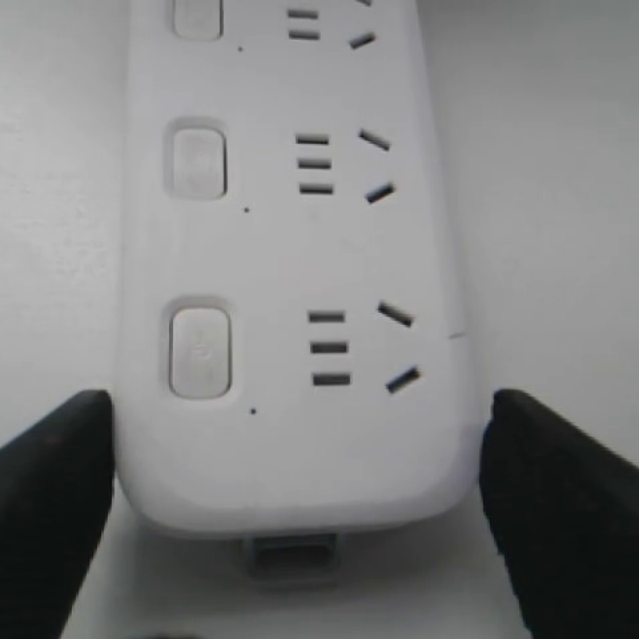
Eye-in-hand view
Move the end effector until it points at the switch located at (200, 366) — how far in each direction, sideways and vertical? A rough figure will do. Don't use digits.
Left: two centimetres, up: two centimetres.
Identify whether the end effector should move up or down in the wrist image to point at the power strip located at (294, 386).
Up.
what depth is the power strip at
A rough figure will do. Don't use digits.
Twelve centimetres.
